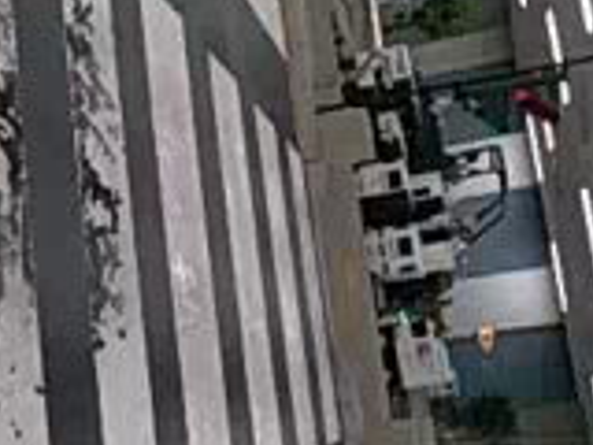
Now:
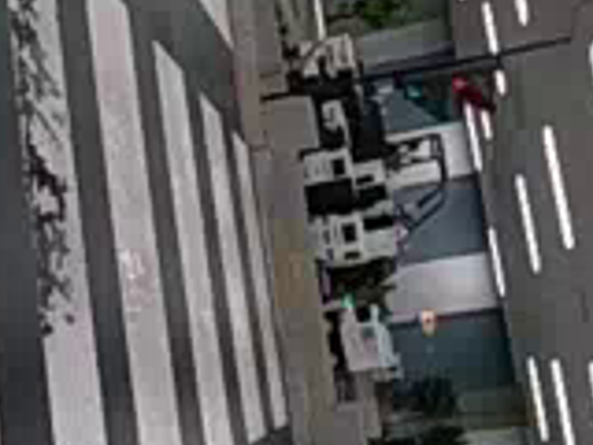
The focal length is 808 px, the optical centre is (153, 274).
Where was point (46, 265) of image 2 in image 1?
[98, 279]
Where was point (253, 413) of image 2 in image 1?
[306, 429]
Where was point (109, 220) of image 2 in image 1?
[162, 232]
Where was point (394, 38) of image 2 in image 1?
[452, 49]
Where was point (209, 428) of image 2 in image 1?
[261, 443]
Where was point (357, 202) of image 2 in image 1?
[414, 214]
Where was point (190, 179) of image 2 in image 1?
[244, 191]
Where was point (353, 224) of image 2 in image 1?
[409, 237]
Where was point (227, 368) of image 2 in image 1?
[280, 384]
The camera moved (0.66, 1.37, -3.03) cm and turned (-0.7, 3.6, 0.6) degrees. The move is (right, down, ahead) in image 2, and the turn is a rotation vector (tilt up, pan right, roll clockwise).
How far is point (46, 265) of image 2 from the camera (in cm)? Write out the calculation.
Match in image 1: (98, 279)
Lens distortion: small
Without the rotation = (98, 279) rotated by (0.7, -3.6, -0.6) degrees = (47, 270)
Parallax in y = 270 - 265 = 5 px, too small to triangulate
Estimated depth ≈ 258.9 cm
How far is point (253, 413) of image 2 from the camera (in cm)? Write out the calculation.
Match in image 1: (306, 429)
Lens distortion: small
Without the rotation = (306, 429) rotated by (0.7, -3.6, -0.6) degrees = (255, 416)
Parallax in y = 416 - 413 = 3 px, too small to triangulate
Estimated depth ≈ 516.2 cm
